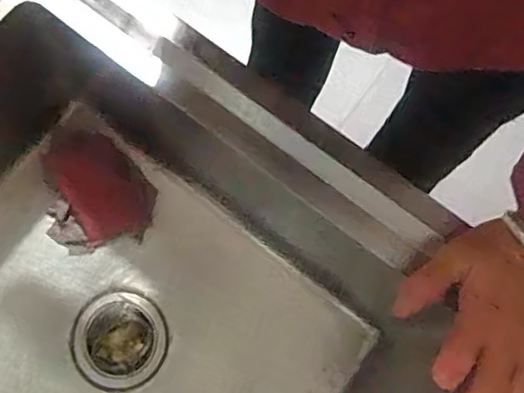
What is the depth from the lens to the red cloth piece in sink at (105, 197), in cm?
71.0
